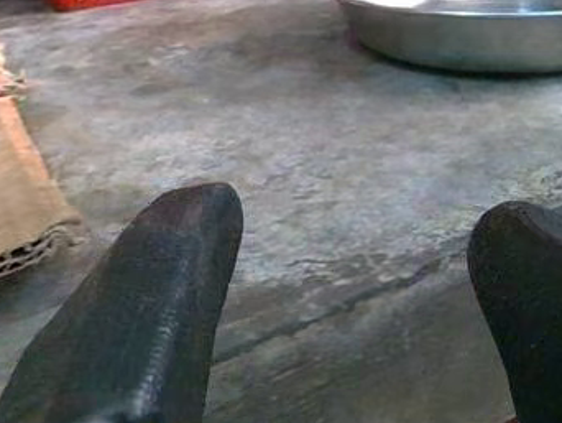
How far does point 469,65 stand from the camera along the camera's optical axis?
261 mm

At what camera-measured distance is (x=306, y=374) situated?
15.7 centimetres

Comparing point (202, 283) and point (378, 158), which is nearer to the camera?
point (202, 283)

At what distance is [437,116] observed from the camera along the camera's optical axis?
0.236 metres

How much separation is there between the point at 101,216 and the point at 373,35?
0.491ft

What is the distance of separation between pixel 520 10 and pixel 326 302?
25.5 centimetres

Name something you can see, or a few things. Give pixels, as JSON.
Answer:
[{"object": "shallow bowl", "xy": [516, 4]}]

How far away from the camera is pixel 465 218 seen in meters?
0.176

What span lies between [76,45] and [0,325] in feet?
0.807

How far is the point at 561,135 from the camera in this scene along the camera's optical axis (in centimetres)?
21.4

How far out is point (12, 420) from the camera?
0.209 feet

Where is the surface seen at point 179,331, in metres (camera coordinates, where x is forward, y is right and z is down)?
(0.070, -0.010, 0.012)

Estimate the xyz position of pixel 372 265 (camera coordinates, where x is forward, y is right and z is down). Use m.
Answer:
(0.162, 0.022, 0.013)

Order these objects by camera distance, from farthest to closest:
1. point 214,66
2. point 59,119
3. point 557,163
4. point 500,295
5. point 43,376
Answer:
point 214,66
point 59,119
point 557,163
point 500,295
point 43,376

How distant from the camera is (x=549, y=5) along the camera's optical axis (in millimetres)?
342

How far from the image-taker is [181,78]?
0.299 meters

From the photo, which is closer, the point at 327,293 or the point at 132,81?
the point at 327,293

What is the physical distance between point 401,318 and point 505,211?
7.1 cm
